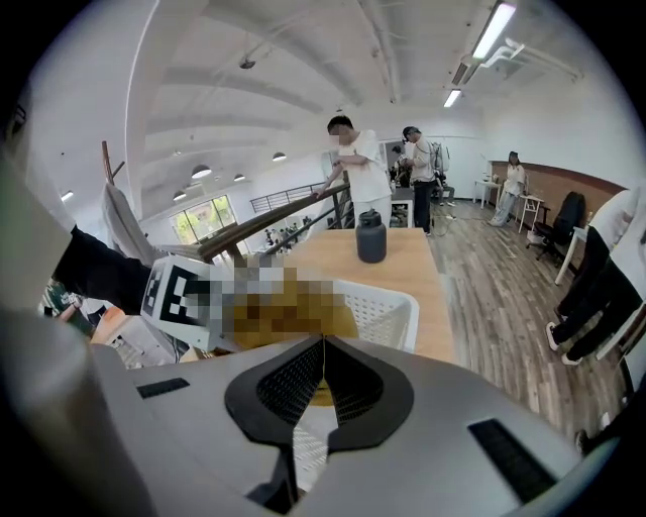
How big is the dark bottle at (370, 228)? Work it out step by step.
True size ≈ 22.8 cm
Endpoints: (370, 209), (370, 263)
Size in pixels = 263 − 209 = 54 px
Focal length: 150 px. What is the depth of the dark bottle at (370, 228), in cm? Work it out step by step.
Depth = focal length × true size ÷ size in pixels = 150 × 22.8 ÷ 54 = 63.3 cm
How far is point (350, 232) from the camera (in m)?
1.035
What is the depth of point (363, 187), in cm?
129.3
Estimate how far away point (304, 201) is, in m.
1.218
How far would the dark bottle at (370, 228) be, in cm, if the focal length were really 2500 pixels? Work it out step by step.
Depth = focal length × true size ÷ size in pixels = 2500 × 22.8 ÷ 54 = 1055.6 cm
